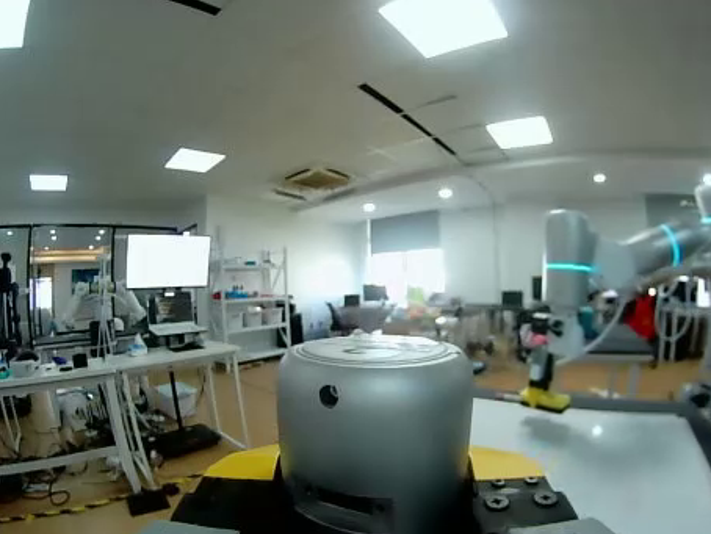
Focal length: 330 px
Comparing how far the inspection probe at (378,387) and point (638,190) are from the camera, the farther is point (638,190).
The estimated depth of point (558,431) from the camera is 0.5m.
The distance from the camera to point (157,113) is 2.3m.
Seen from the camera, point (547,122) lies at a depth of 2.6m.
The range from the camera to point (498,118) is 2.7m.
distance from point (547,122) to the inspection probe at (378,387) is roughly 3.5m
Point (285,301) appears at a camera distance of 5.2m.
Straight-line distance, point (157,113) to point (638,190): 6.1m.
